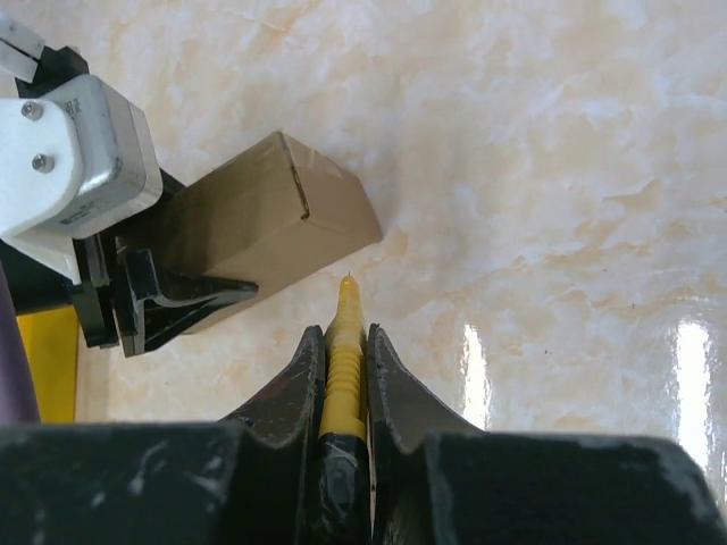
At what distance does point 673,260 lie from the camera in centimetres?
23.3

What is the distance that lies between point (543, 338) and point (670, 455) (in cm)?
23.9

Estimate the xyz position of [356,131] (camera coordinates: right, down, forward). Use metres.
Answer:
(-0.005, -0.104, 0.317)

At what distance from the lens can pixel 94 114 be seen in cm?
14.0

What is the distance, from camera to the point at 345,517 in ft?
0.245

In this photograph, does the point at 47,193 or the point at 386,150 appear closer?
the point at 47,193

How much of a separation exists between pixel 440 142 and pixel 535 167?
0.206 ft

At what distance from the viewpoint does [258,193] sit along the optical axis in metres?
0.231

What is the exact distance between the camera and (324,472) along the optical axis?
77mm

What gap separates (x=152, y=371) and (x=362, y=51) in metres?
0.312

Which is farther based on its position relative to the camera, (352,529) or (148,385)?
(148,385)

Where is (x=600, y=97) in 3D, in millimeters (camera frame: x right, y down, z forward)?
(136, -103, 253)

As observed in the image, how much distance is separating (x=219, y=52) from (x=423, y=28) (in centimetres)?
18.2

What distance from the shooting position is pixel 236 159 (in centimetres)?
23.8

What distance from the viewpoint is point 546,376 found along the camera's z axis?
254 millimetres

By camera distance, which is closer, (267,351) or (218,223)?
(218,223)

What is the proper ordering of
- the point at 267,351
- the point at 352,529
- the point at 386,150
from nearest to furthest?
the point at 352,529, the point at 386,150, the point at 267,351

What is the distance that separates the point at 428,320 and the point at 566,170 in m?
0.121

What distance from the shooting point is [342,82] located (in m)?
0.325

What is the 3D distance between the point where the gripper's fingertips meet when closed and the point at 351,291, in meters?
0.023

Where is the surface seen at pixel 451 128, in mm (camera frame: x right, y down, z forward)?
(57, -96, 288)

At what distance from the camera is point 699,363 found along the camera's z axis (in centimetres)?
22.5

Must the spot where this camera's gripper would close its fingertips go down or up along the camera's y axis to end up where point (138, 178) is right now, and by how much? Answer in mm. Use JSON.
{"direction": "up", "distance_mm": 53}

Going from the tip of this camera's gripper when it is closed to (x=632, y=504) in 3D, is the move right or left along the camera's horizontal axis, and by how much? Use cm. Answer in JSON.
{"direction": "right", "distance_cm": 2.2}

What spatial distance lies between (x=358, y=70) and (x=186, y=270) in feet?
0.618

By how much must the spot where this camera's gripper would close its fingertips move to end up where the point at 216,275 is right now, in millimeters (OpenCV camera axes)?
(-80, -21, 104)

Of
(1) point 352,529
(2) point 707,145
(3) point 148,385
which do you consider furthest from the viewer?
(3) point 148,385
